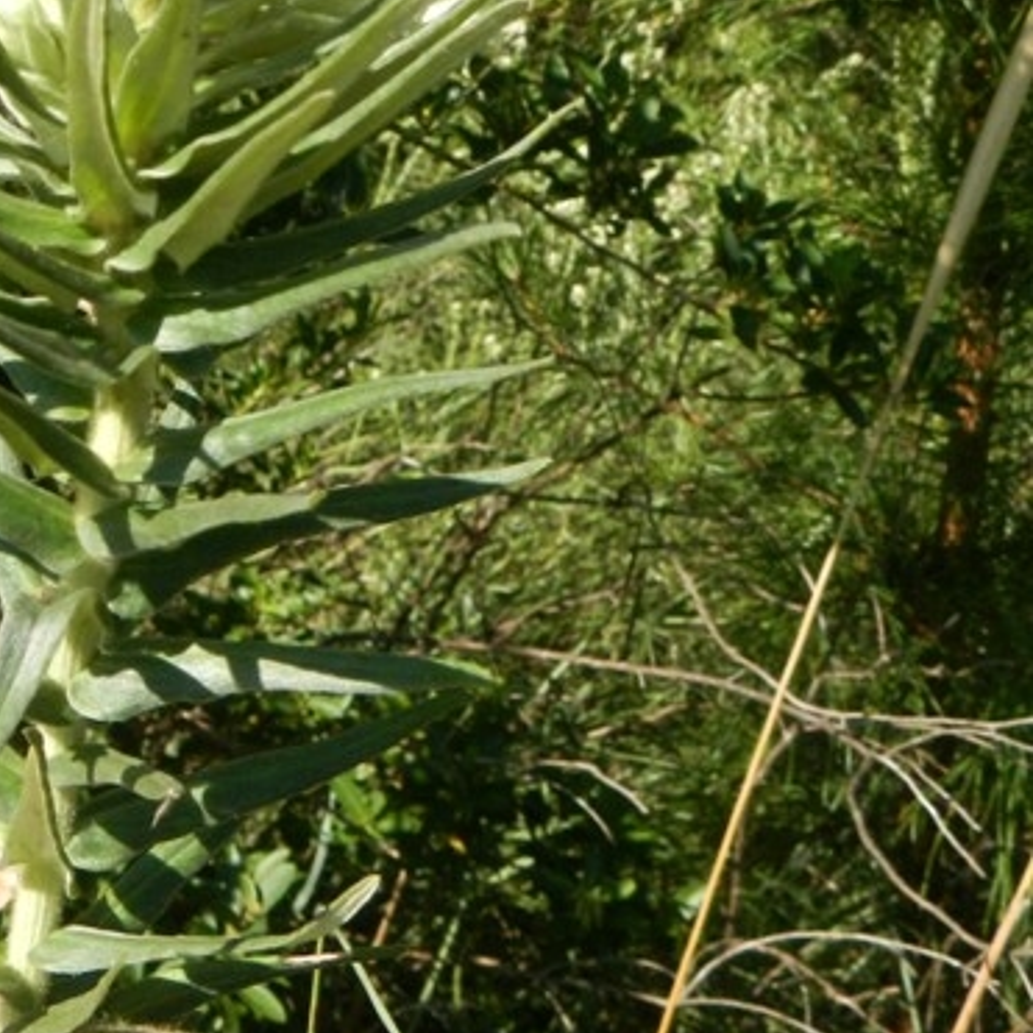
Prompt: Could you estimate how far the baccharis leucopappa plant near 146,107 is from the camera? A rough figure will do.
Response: around 0.36m

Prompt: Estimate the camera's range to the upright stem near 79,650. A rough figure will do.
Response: around 0.37m

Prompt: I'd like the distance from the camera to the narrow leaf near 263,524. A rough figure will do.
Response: around 0.36m

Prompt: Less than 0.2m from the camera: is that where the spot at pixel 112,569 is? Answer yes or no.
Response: no

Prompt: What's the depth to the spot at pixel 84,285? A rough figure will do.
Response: around 0.35m

